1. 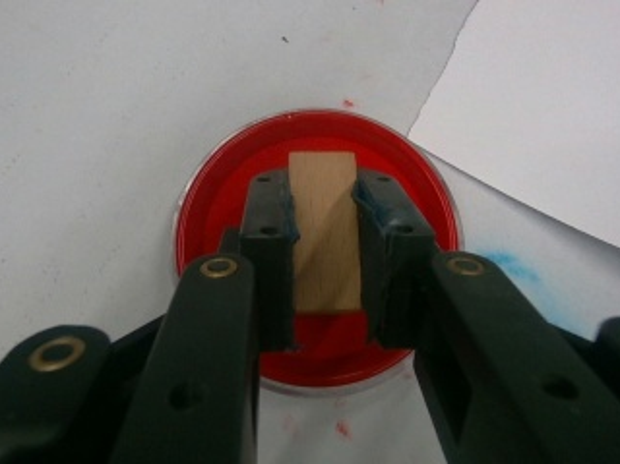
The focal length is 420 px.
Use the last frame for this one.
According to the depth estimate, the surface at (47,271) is 125 millimetres from the camera.
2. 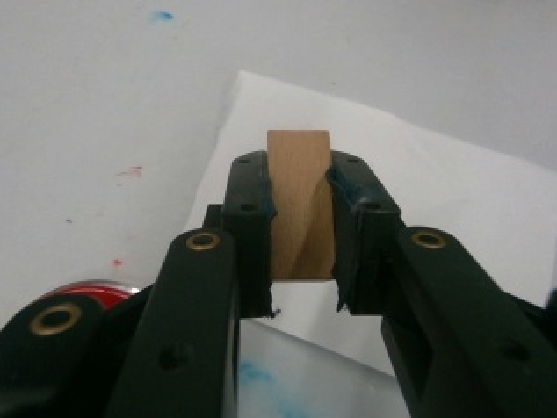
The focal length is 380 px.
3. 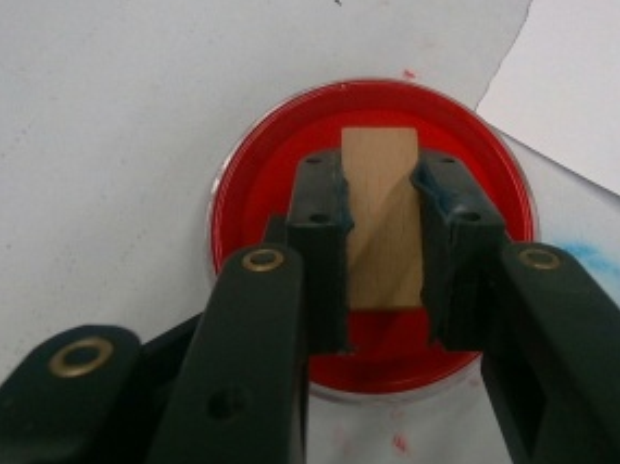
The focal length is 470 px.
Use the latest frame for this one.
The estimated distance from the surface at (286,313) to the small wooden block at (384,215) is 41 millimetres.
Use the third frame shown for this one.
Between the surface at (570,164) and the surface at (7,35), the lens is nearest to the surface at (570,164).
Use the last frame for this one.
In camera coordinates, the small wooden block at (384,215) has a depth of 99 millimetres.
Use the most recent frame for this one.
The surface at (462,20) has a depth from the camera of 137 millimetres.
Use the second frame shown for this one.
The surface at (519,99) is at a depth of 180 millimetres.
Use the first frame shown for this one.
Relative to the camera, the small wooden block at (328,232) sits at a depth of 101 millimetres.
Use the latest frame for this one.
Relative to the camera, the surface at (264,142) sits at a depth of 118 millimetres.
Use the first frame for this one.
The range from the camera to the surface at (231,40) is 143 millimetres.
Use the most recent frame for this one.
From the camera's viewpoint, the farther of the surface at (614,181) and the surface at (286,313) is the surface at (614,181).
